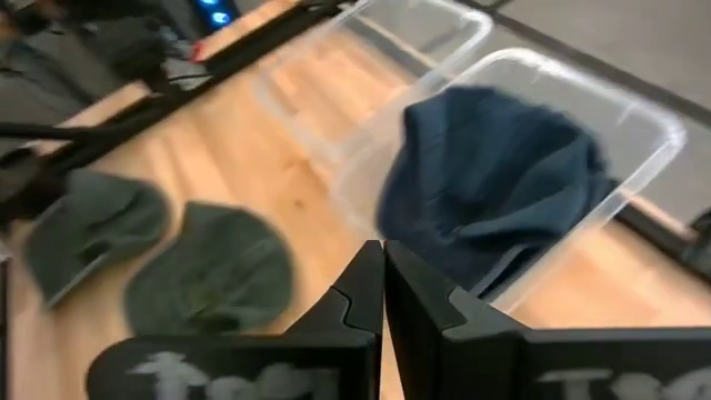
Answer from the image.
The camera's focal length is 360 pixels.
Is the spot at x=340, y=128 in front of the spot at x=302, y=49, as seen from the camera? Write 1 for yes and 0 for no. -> 1
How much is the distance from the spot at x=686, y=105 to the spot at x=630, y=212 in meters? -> 1.523
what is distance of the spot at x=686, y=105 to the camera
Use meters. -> 1.439
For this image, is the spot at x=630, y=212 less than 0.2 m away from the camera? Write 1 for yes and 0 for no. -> 0
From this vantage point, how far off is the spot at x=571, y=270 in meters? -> 0.385
